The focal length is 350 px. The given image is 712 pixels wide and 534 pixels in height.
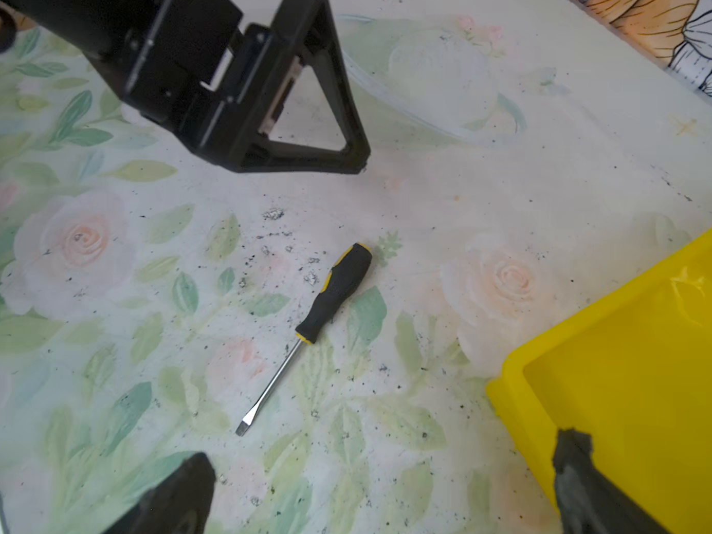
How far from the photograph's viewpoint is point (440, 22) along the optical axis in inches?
16.64

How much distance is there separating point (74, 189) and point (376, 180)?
277mm

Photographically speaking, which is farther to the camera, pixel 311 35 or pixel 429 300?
pixel 429 300

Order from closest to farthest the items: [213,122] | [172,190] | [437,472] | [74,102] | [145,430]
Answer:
[213,122] → [437,472] → [145,430] → [172,190] → [74,102]

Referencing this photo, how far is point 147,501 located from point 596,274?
12.74 inches

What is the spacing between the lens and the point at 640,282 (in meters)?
0.195

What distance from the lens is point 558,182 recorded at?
31.8 centimetres

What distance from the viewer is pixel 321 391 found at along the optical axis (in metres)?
0.255

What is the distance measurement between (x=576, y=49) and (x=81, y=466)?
60.0cm

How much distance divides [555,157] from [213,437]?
37.7 cm

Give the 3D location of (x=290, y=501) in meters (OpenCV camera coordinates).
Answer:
(-0.042, 0.144, 0.228)

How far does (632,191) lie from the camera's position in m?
0.311

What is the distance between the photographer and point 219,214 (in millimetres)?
322

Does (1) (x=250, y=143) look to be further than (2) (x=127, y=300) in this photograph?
No

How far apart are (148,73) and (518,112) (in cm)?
35.2

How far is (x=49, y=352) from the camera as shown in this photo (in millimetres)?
279

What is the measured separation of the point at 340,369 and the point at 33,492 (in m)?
0.211

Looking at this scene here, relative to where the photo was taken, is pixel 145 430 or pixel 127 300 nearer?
pixel 145 430

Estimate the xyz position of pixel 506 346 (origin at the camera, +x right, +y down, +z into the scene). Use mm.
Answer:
(118, 58, 258)

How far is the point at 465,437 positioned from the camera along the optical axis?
0.772 feet

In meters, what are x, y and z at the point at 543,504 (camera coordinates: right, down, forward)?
(0.125, 0.147, 0.216)

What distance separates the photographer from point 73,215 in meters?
0.329

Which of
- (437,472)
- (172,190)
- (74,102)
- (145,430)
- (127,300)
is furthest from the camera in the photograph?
(74,102)
